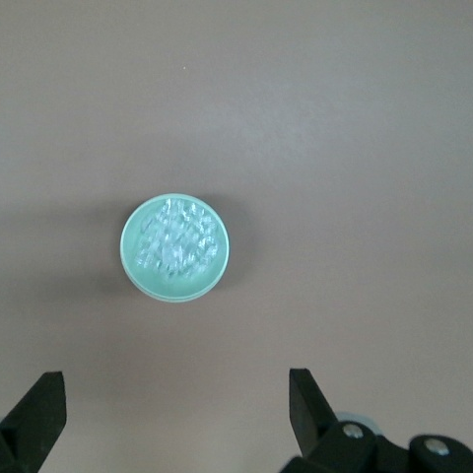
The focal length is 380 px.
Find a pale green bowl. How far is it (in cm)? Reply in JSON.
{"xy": [175, 246], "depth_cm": 49.8}
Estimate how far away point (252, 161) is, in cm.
50.1
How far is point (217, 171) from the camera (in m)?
0.51
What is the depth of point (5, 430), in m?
0.11
